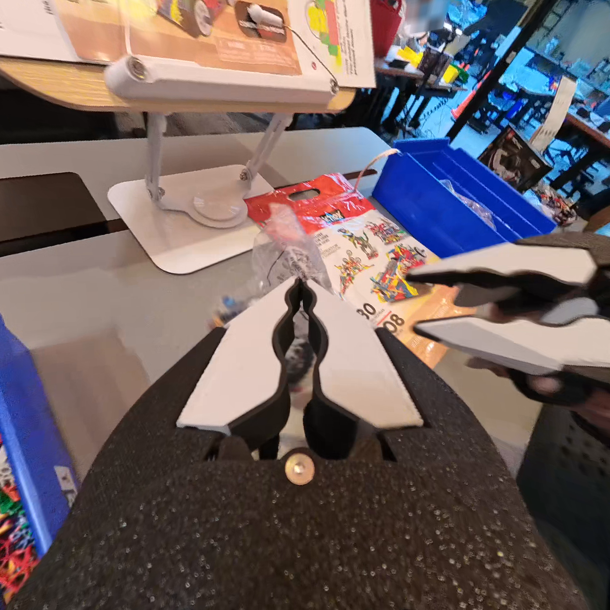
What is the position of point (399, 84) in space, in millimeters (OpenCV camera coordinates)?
(849, -1985, 2299)

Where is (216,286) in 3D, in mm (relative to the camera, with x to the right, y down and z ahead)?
(-105, -22, 303)

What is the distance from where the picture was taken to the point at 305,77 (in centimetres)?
24.6

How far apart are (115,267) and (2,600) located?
24.8 cm

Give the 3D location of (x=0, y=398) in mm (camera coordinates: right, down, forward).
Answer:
(-142, 44, 120)

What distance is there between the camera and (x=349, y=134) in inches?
25.91

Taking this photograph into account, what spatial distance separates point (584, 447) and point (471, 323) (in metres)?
0.370

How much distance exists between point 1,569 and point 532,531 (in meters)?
0.261

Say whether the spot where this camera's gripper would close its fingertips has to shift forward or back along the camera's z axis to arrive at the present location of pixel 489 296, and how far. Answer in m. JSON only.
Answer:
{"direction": "forward", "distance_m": 0.023}

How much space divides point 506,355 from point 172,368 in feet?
0.488

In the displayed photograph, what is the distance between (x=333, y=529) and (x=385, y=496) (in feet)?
0.037

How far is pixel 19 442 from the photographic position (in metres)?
0.115

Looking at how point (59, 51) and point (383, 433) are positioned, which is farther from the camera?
point (59, 51)

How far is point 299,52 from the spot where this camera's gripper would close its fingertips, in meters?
0.257

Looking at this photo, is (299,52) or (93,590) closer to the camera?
(93,590)

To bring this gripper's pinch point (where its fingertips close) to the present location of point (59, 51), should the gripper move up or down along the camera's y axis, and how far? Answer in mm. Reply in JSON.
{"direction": "up", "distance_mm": 135}

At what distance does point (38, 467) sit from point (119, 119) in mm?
2598

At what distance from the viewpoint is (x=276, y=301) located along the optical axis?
0.110 m

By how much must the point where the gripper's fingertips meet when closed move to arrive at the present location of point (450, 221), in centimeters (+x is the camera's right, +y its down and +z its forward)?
(24.0, -12.2, 27.1)

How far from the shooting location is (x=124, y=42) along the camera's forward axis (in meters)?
0.169

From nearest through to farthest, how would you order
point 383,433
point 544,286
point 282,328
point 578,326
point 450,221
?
point 383,433 < point 282,328 < point 578,326 < point 544,286 < point 450,221

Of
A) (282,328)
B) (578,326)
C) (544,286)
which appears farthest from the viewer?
(544,286)

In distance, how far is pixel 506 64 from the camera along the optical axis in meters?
1.055

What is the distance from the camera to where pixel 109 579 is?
3.8 cm

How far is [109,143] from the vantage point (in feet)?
1.223

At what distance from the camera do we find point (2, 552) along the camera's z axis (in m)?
0.150

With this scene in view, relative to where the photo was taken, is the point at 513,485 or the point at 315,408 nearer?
the point at 513,485
